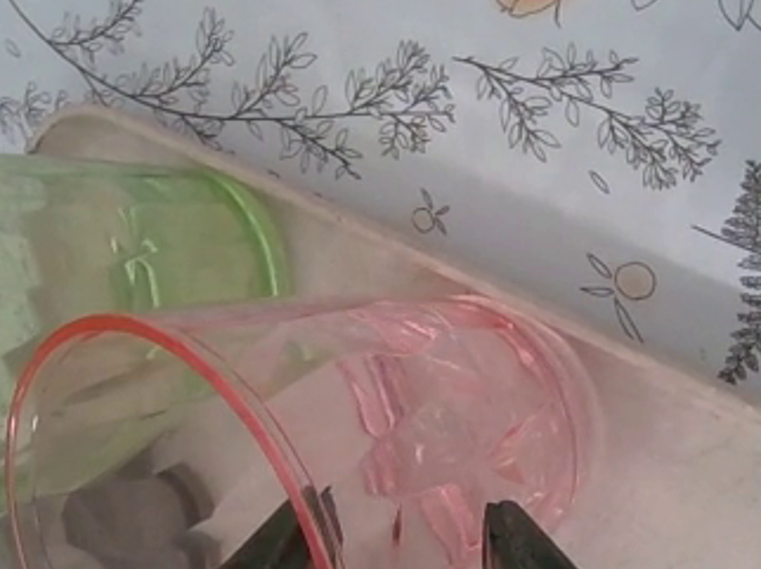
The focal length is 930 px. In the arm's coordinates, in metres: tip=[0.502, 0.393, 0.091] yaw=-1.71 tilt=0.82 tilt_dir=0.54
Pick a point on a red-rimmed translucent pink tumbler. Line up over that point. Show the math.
Red-rimmed translucent pink tumbler: at (402, 416)
Where the gripper would land: (525, 447)
Offset right in the picture ≈ 0.002 m
Offset up in the picture ≈ 0.017 m
Picture right, in the arm's axes = (cos(yaw), sin(yaw)) = (cos(-1.71), sin(-1.71)) = (-0.139, -0.990)
Picture up, in the arm's axes = (-sin(yaw), cos(yaw)) = (0.990, -0.139)
Move = offset right × picture right + offset up × picture up = 0.002 × (-0.139, -0.990) + 0.017 × (0.990, -0.139) = (0.017, -0.004) m
Target = tip + move = (0.502, 0.393) + (0.017, -0.004) = (0.519, 0.389) m
Length of the move = √(0.017² + (-0.004)²) = 0.017 m
Lined up before moving (within 0.02 m)? 0.017 < 0.02, so yes
